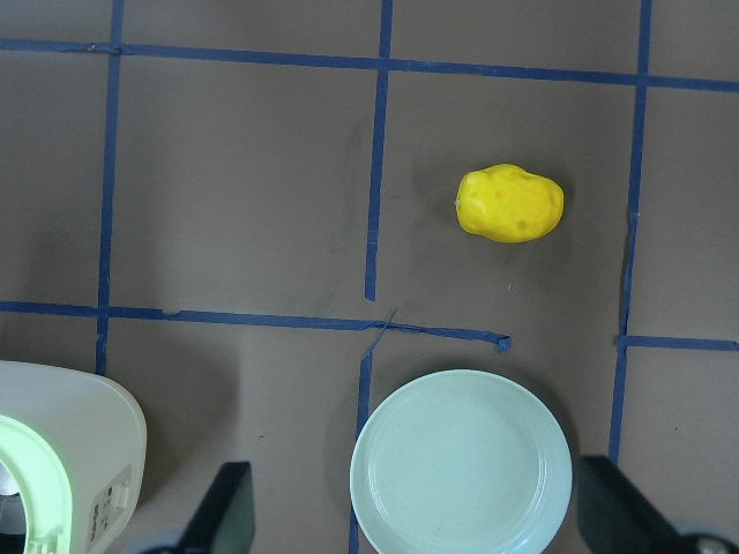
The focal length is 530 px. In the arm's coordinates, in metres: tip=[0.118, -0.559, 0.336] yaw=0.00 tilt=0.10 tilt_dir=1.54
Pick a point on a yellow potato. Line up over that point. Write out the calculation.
Yellow potato: pixel (506, 204)
Where the gripper would land: (385, 343)
Offset right in the picture ≈ 0.099 m
Offset up in the picture ≈ 0.119 m
Picture right, in the arm's axes = (cos(yaw), sin(yaw)) = (cos(0.00), sin(0.00)) = (1.000, 0.000)
Picture up, in the arm's axes = (-sin(yaw), cos(yaw)) = (0.000, 1.000)
Move = offset right × picture right + offset up × picture up = 0.099 × (1.000, 0.000) + 0.119 × (0.000, 1.000) = (0.099, 0.119) m
New position = tip + move = (0.118, -0.559) + (0.099, 0.119) = (0.217, -0.440) m
Distance to move = √(0.099² + 0.119²) = 0.155 m
Lined up to begin with (within 0.02 m)? 0.155 ≥ 0.02, so no
